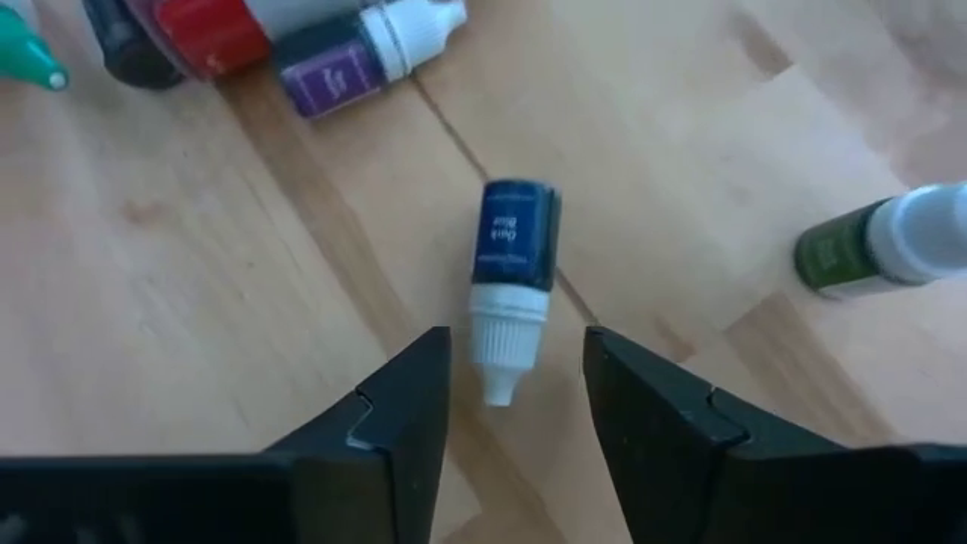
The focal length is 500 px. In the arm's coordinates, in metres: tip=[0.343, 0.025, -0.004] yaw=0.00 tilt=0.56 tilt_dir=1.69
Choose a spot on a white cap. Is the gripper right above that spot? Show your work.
White cap: pixel (508, 307)
Going straight down, the gripper lands at: (528, 354)
Offset right in the image ≈ -0.005 m
Offset up in the image ≈ 0.010 m
Image right, in the arm's axes = (cos(yaw), sin(yaw)) = (cos(0.00), sin(0.00)) = (1.000, 0.000)
Image up, in the arm's axes = (-sin(yaw), cos(yaw)) = (0.000, 1.000)
Move = offset right × image right + offset up × image up = -0.005 × (1.000, 0.000) + 0.010 × (0.000, 1.000) = (-0.005, 0.010) m
New position = tip + move = (0.343, 0.025) + (-0.005, 0.010) = (0.338, 0.035) m
Distance to move = √((-0.005)² + 0.010²) = 0.011 m
Lined up (within 0.02 m)? 0.011 < 0.02, so yes
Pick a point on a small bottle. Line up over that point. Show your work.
Small bottle: pixel (892, 247)
Going straight down, the gripper lands at: (528, 354)
Offset right in the image ≈ 0.069 m
Offset up in the image ≈ 0.020 m
Image right, in the arm's axes = (cos(yaw), sin(yaw)) = (cos(0.00), sin(0.00)) = (1.000, 0.000)
Image up, in the arm's axes = (-sin(yaw), cos(yaw)) = (0.000, 1.000)
Move = offset right × image right + offset up × image up = 0.069 × (1.000, 0.000) + 0.020 × (0.000, 1.000) = (0.069, 0.020) m
New position = tip + move = (0.343, 0.025) + (0.069, 0.020) = (0.412, 0.045) m
Distance to move = √(0.069² + 0.020²) = 0.072 m
Lined up before moving (within 0.02 m)? 0.072 ≥ 0.02, so no
